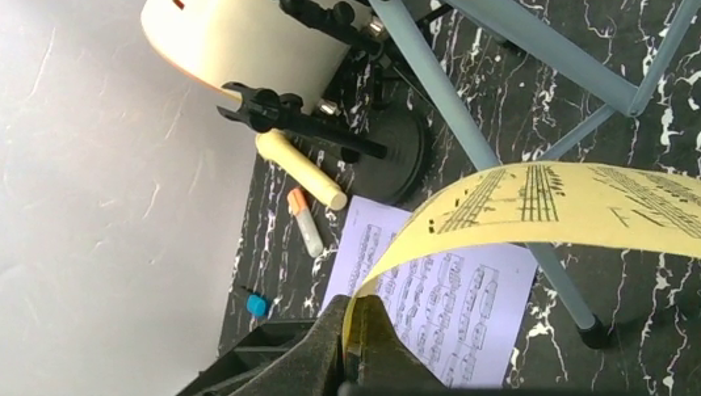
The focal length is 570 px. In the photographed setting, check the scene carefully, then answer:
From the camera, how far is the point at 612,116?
1.498 feet

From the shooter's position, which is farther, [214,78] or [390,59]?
[214,78]

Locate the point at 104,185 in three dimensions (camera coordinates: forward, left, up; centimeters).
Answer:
(86.5, 36.2, 1.7)

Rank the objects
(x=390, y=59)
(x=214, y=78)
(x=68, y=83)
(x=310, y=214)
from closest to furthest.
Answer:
1. (x=390, y=59)
2. (x=214, y=78)
3. (x=310, y=214)
4. (x=68, y=83)

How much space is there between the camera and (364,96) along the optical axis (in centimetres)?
75.3

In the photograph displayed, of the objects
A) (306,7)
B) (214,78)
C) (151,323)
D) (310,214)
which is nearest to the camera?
(306,7)

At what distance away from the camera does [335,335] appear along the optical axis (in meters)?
0.107

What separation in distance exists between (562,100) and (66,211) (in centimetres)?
68.9

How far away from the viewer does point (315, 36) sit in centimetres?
67.2

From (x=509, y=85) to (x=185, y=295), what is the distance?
0.623 meters

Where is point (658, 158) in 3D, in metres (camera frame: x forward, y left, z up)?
(0.417, -0.232, 0.030)

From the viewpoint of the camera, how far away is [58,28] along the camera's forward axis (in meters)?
0.837

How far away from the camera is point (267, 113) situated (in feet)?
1.719

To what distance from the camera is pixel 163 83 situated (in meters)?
0.916

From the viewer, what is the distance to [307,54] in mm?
683

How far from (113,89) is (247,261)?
324 millimetres

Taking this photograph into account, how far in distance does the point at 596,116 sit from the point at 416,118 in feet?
0.861

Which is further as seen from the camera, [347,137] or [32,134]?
[32,134]

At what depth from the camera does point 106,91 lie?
2.856 feet

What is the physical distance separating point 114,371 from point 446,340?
57.0 centimetres

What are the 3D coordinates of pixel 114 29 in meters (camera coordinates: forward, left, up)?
(0.878, 0.346, 0.247)

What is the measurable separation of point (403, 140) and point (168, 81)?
0.454m
